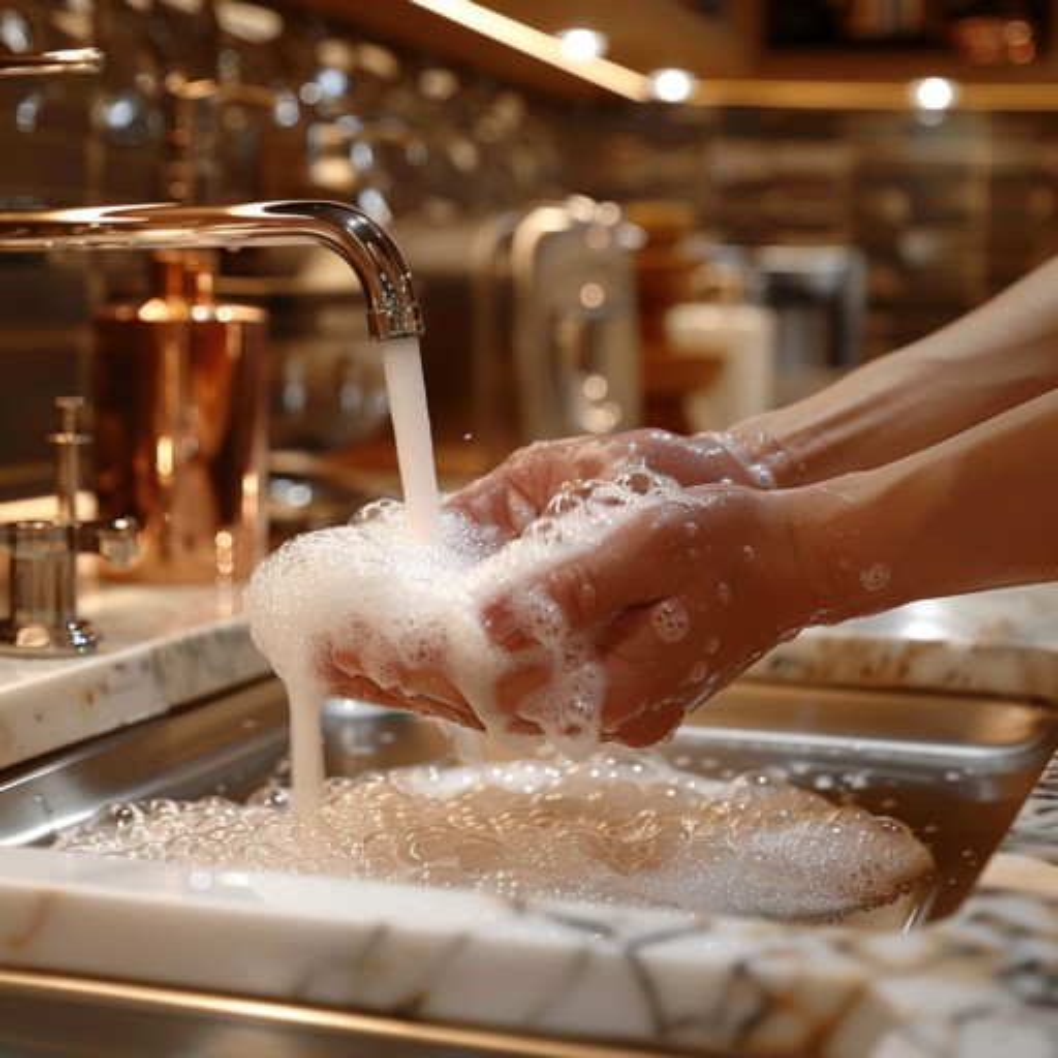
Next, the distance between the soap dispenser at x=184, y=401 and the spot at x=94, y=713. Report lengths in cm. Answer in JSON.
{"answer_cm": 21.7}
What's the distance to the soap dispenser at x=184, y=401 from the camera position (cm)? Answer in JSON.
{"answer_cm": 94.9}
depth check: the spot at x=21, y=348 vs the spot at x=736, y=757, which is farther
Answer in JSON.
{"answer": "spot at x=21, y=348"}
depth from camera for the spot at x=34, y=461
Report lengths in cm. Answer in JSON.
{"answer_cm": 99.5}
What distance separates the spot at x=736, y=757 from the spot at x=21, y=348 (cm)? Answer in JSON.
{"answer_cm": 38.2}
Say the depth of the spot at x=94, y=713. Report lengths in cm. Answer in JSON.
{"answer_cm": 76.9}
